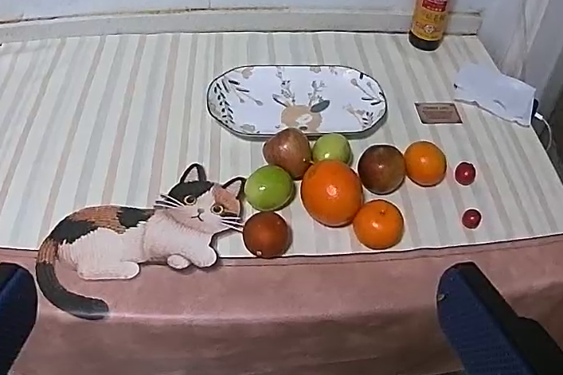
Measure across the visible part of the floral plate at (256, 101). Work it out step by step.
True size ≈ 27.5 cm
Edge pixels: (207, 101), (385, 101)
Apparent size = 385 - 207 = 178 px
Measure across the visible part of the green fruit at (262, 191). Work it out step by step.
True size ≈ 6.2 cm
Edge pixels: (246, 200), (291, 177)
Apparent size = √((291 - 246)² + (200 - 177)²) = 51 px
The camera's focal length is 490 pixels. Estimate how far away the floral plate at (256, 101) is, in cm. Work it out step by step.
Distance from the camera = focal length × true size / apparent size = 490 × 27.5 / 178 = 75.7 cm
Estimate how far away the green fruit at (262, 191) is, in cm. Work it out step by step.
Distance from the camera = focal length × true size / apparent size = 490 × 6.2 / 51 = 59.6 cm
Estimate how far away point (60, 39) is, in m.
0.899
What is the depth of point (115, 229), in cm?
59.7
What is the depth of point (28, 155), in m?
0.689
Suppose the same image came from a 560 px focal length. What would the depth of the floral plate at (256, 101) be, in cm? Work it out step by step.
Distance from the camera = focal length × true size / apparent size = 560 × 27.5 / 178 = 86.5 cm
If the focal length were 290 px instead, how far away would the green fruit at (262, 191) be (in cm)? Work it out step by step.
Distance from the camera = focal length × true size / apparent size = 290 × 6.2 / 51 = 35.3 cm
